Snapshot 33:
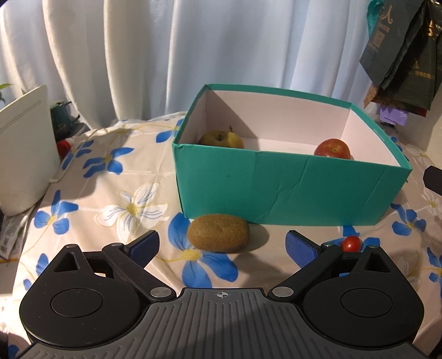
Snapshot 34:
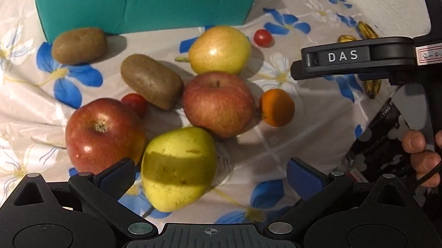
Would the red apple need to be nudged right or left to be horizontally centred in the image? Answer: right
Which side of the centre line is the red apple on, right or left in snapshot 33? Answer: right
